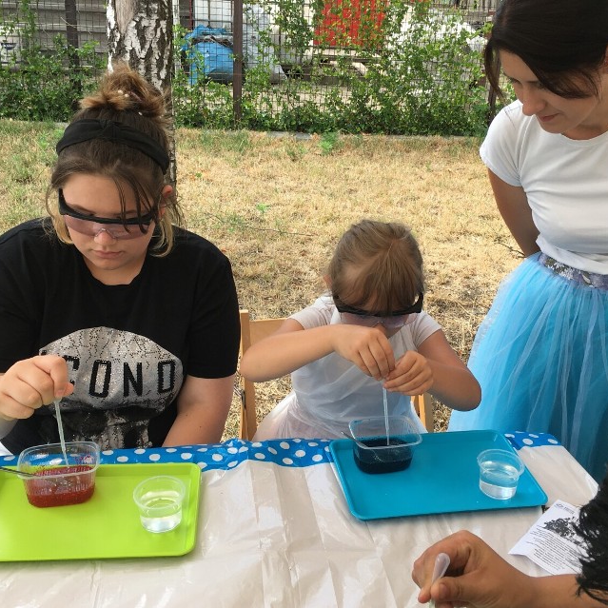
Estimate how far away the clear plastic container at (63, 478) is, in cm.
129.3
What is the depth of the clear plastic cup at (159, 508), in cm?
125.5
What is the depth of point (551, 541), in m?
1.255
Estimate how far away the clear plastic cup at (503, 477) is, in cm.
140.3
